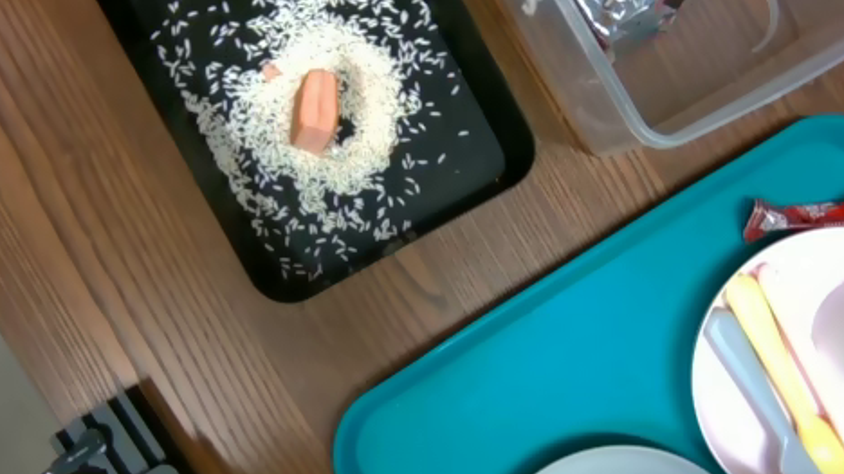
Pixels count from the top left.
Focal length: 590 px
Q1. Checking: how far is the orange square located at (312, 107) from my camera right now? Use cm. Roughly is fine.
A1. 34 cm

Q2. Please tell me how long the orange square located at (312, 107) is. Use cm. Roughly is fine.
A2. 5 cm

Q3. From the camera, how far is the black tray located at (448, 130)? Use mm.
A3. 376 mm

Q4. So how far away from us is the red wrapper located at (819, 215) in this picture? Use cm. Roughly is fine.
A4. 37 cm

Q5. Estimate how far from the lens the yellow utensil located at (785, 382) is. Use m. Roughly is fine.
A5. 0.37 m

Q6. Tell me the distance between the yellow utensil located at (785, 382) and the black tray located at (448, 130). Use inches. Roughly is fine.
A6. 11 in

